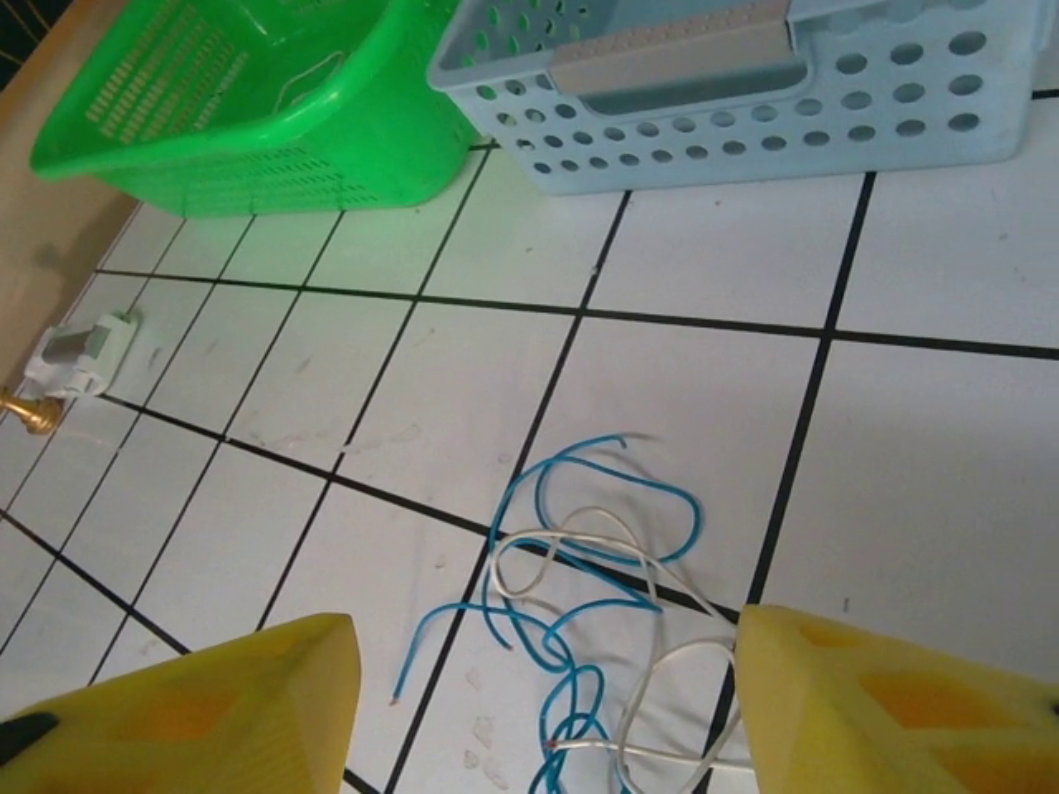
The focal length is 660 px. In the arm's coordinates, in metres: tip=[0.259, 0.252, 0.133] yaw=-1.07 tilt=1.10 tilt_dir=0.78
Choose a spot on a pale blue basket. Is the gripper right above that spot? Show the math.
Pale blue basket: pixel (899, 83)
Where the gripper would land: (746, 726)
Error right in the picture ≈ 0.090 m
Error up in the picture ≈ 0.167 m
Picture right, in the arm's axes = (cos(yaw), sin(yaw)) = (cos(-1.07), sin(-1.07)) = (0.480, -0.877)
Picture up, in the arm's axes = (-sin(yaw), cos(yaw)) = (0.877, 0.480)
Move = error right * picture right + error up * picture up = 0.090 * (0.480, -0.877) + 0.167 * (0.877, 0.480) = (0.190, 0.001) m
Goal = tip + move = (0.259, 0.252) + (0.190, 0.001) = (0.449, 0.253) m
Length of the move = sqrt(0.190^2 + 0.001^2) = 0.190 m
Lined up (within 0.02 m)? 0.190 >= 0.02, so no
